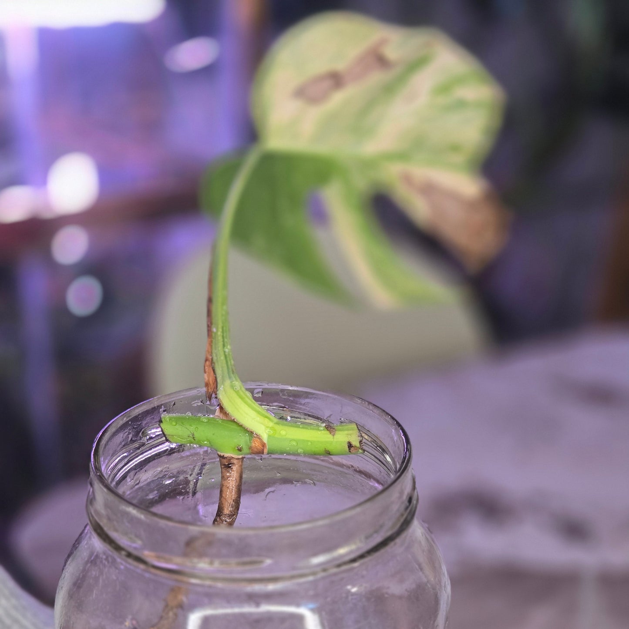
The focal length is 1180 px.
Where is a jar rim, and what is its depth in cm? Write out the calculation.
Position in the image: (248, 529)
Edges: (90, 464), (409, 466)
Span in pixels = sqrt((409 - 90)^2 + (466 - 464)^2) = 319 px
True span ≈ 5.9 cm
Distance = focal length * true span / span in pixels = 1180 * 5.9 / 319 = 21.8 cm
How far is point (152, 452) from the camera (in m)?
0.25
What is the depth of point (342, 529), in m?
0.21
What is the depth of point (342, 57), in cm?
29.3
